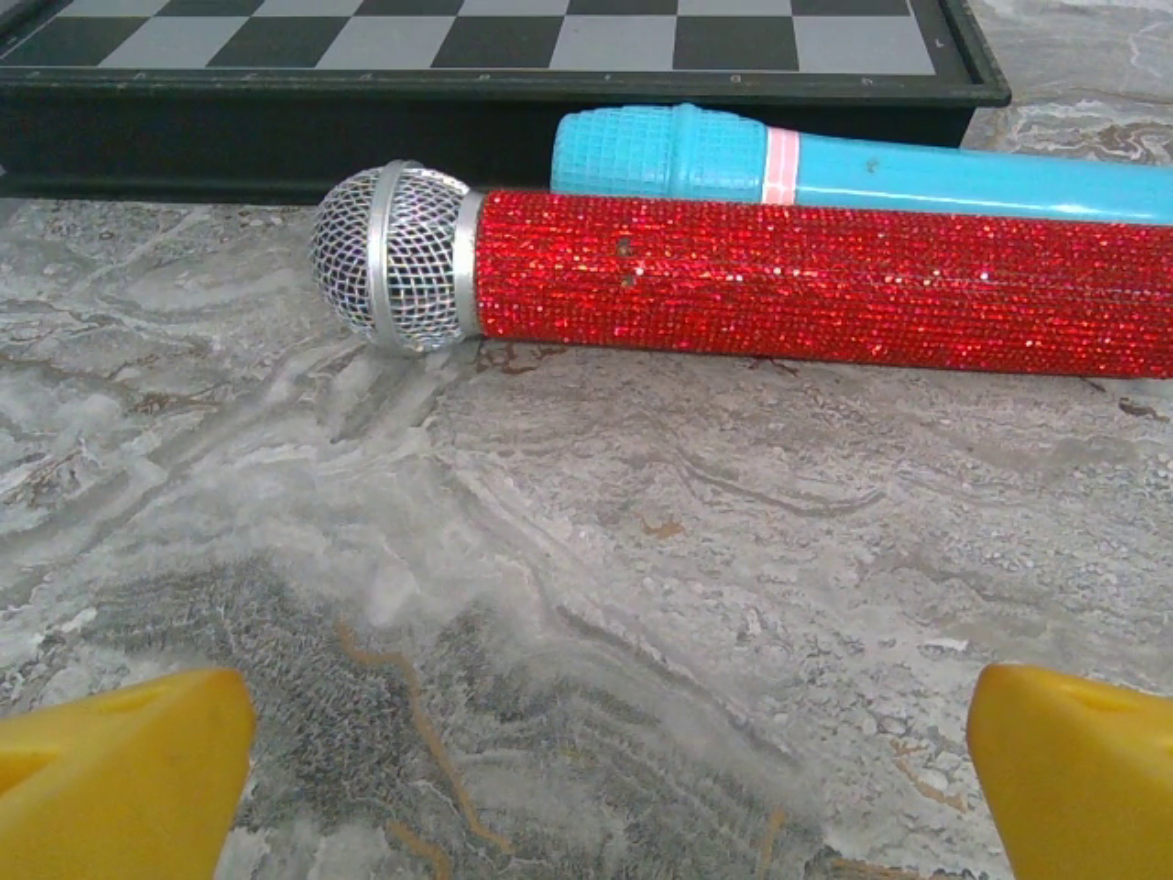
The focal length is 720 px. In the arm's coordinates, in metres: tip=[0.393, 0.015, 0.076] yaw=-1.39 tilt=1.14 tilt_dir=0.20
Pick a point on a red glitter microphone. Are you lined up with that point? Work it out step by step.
Red glitter microphone: pixel (770, 279)
Where the gripper would land if it went straight down: (613, 816)
Gap right in the image ≈ 0.041 m
Gap up in the image ≈ 0.113 m
Image right, in the arm's axes = (cos(yaw), sin(yaw)) = (cos(-1.39), sin(-1.39)) = (0.180, -0.984)
Image up, in the arm's axes = (-sin(yaw), cos(yaw)) = (0.984, 0.180)
Move = gap right · image right + gap up · image up = 0.041 · (0.180, -0.984) + 0.113 · (0.984, 0.180) = (0.119, -0.020) m
Target = tip + move = (0.393, 0.015) + (0.119, -0.020) = (0.512, -0.005) m
Distance to move = √(0.119² + (-0.020)²) = 0.121 m
Lined up (within 0.02 m)? 0.121 ≥ 0.02, so no
